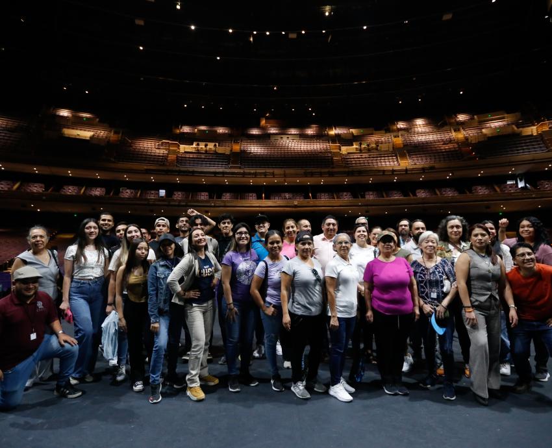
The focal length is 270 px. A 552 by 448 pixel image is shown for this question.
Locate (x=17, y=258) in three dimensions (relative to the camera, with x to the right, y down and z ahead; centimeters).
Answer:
(-265, 35, 272)

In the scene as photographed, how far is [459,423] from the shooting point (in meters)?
2.16

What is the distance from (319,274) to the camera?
2.70 m

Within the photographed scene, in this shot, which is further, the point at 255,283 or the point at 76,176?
the point at 76,176

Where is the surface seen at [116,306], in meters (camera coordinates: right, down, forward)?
(-1.69, 0.88, 2.80)

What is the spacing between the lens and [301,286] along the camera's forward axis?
8.64 ft

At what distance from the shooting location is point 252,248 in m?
3.48

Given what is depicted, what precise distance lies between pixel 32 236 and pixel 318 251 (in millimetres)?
3243

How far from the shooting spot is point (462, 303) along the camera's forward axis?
9.02ft

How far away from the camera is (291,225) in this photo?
12.0 ft

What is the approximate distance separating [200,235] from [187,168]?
41.0ft

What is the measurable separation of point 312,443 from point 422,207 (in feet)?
43.3

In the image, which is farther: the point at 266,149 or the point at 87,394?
the point at 266,149

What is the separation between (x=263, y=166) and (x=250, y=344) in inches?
502

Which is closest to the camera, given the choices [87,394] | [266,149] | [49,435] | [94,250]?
[49,435]

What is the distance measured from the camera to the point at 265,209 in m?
13.3

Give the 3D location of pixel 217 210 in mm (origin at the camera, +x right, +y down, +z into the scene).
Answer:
(-2880, -692, 13133)

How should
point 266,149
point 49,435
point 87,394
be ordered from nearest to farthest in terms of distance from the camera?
point 49,435 → point 87,394 → point 266,149

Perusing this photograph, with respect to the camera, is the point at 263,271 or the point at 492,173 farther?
the point at 492,173

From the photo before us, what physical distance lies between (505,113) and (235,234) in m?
20.5

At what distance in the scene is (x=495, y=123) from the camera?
15.9 meters

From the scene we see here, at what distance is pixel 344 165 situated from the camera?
14867 mm

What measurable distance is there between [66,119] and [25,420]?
1834 cm
